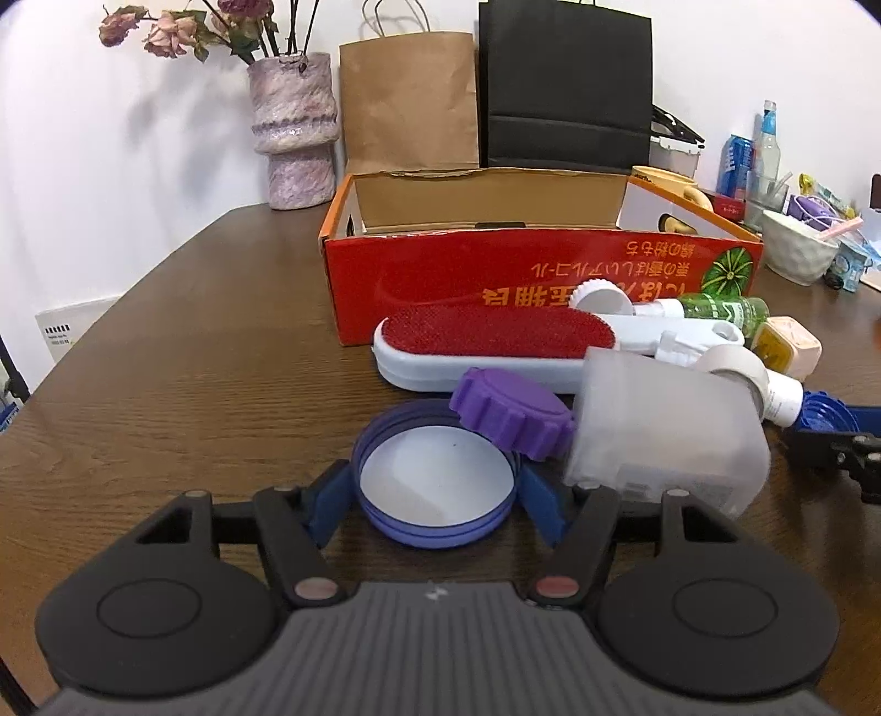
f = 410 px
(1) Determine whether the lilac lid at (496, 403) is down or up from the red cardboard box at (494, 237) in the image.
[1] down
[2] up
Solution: 1
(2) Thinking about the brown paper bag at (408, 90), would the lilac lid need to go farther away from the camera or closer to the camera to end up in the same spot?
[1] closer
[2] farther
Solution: 2
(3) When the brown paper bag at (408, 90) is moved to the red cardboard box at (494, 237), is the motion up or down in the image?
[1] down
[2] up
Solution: 1
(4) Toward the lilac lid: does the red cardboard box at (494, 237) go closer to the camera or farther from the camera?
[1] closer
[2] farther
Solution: 1
